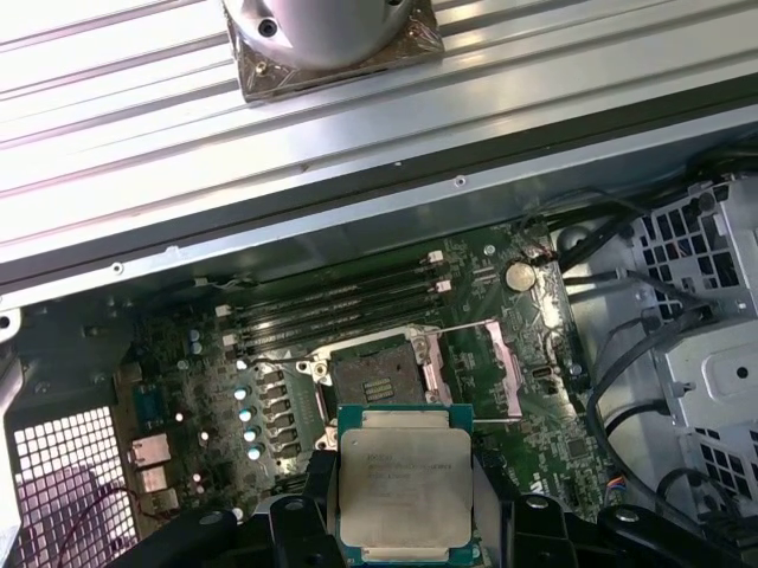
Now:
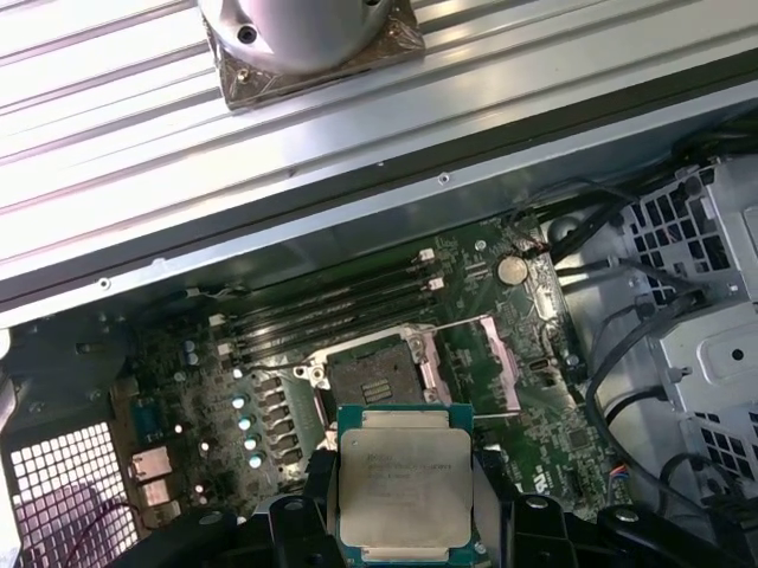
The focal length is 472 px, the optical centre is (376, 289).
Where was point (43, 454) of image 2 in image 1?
[45, 435]
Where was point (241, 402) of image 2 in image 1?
[242, 394]
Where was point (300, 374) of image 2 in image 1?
[302, 369]
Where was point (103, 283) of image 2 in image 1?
[116, 267]
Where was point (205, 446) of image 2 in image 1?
[205, 436]
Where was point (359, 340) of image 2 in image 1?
[363, 338]
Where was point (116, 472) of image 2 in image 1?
[116, 457]
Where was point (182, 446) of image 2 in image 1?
[182, 435]
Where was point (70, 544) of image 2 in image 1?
[68, 526]
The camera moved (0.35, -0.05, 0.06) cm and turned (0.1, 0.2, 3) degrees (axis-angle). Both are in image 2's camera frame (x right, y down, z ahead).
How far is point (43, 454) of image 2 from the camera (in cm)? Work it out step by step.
Same point in image 1: (45, 435)
Lens distortion: small
With the camera's turn undone = (45, 435) rotated by (-0.1, -0.2, -3) degrees = (50, 453)
Parallax in x = 50 - 43 = 7 px, too small to triangulate
Depth ≈ 23.4 cm
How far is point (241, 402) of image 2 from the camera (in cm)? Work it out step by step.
Same point in image 1: (242, 394)
Lens distortion: small
With the camera's turn undone = (242, 394) rotated by (-0.1, -0.2, -3) degrees = (246, 402)
Parallax in x = 246 - 241 = 5 px, too small to triangulate
Depth ≈ 31.6 cm
